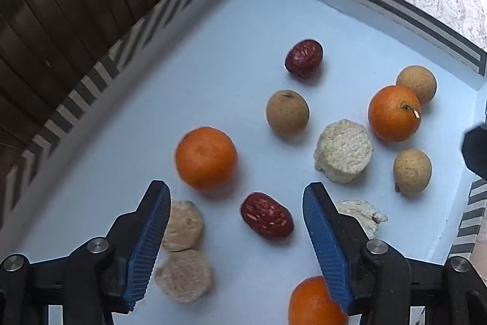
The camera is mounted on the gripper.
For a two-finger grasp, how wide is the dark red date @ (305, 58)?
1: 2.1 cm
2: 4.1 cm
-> 1
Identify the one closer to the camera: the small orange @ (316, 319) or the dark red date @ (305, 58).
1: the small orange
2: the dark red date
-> 1
